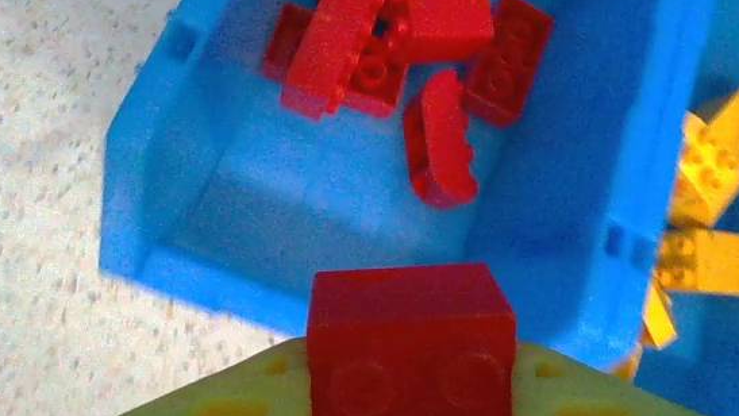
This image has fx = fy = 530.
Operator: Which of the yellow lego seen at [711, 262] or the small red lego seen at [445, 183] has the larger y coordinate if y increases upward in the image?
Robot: the small red lego
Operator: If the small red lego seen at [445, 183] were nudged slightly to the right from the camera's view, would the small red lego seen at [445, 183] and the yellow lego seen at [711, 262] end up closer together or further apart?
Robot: closer together
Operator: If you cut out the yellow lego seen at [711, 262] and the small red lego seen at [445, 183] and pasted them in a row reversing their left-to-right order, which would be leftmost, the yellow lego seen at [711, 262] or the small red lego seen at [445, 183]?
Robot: the yellow lego
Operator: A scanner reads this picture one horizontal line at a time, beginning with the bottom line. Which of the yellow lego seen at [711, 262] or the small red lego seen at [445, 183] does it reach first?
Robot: the yellow lego
